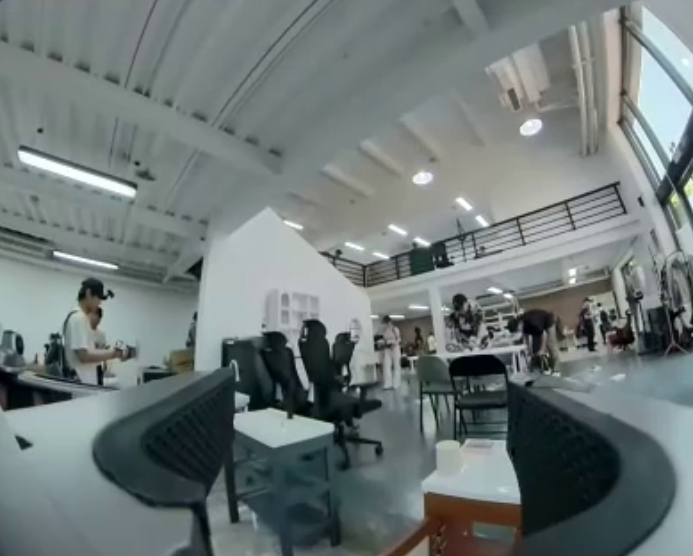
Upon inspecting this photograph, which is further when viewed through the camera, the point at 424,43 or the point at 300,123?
the point at 300,123

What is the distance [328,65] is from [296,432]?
215.3 centimetres

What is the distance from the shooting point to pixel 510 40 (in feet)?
2.986

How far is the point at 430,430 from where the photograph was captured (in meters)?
2.495

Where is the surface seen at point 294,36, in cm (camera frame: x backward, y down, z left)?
(-113.3, -132.0, 31.0)

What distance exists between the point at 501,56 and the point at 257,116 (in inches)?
65.33

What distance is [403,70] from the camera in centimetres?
129.8

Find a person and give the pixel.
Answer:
(86,328)

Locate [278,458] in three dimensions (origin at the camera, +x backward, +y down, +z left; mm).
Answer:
(-1177, 870, 327)

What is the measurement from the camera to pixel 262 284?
3.895 m

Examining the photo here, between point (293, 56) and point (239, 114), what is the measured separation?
2.099 feet

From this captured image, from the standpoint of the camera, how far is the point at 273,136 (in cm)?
194.2

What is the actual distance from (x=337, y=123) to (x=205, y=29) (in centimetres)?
102.4

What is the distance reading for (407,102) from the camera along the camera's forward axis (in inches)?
54.29

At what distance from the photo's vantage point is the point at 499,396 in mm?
1875

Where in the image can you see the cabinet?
[478, 551]

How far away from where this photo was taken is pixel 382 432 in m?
2.609

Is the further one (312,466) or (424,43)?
(312,466)

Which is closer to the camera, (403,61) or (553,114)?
(403,61)
